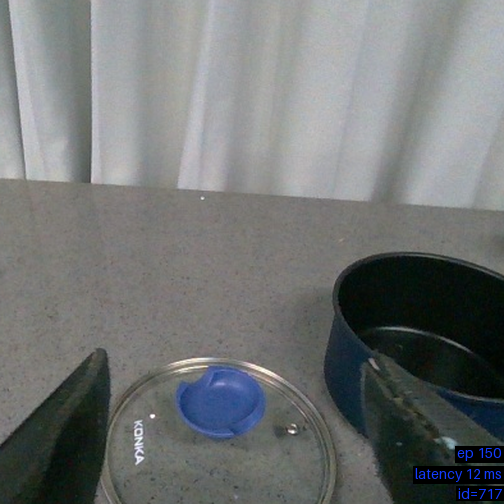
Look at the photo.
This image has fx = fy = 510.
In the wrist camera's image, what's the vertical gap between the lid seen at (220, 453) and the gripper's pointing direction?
Down 9.0 in
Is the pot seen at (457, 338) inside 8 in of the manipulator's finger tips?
Nope
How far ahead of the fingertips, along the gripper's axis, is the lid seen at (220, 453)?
About 6.6 in
